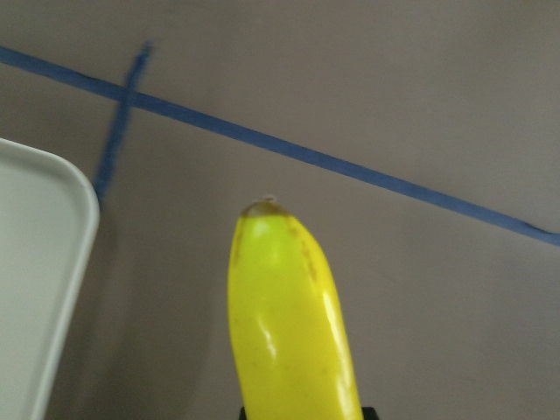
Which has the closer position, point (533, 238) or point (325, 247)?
point (325, 247)

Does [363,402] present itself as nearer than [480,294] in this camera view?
Yes

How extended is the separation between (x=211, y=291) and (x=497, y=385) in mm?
210

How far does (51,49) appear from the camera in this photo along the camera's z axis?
0.830 feet

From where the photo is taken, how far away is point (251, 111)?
0.898 feet

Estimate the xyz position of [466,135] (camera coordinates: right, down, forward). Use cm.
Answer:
(13.9, -5.7, 30.3)

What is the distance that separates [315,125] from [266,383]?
19.0 cm

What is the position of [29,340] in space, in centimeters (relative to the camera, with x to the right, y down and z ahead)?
(-14.2, 7.3, 22.9)

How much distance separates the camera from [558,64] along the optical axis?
328 mm

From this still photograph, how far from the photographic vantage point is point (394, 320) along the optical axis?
27.6 centimetres

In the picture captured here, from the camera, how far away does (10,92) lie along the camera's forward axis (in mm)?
246

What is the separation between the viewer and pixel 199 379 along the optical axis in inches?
9.75

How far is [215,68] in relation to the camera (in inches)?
10.72

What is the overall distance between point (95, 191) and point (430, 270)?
22.7 centimetres

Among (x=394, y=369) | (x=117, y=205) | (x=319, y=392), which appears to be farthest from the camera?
(x=394, y=369)

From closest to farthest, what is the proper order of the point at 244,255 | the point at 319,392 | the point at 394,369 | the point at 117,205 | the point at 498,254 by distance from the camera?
the point at 319,392, the point at 244,255, the point at 117,205, the point at 394,369, the point at 498,254

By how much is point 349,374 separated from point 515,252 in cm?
22.4

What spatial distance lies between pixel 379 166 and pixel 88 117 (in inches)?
7.62

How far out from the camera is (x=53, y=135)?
248 millimetres

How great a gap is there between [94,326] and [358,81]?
0.775 feet

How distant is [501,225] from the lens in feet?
0.984

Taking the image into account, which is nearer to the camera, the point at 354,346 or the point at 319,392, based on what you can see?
the point at 319,392

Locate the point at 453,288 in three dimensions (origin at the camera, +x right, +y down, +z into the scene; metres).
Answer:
(0.122, 0.054, 0.287)
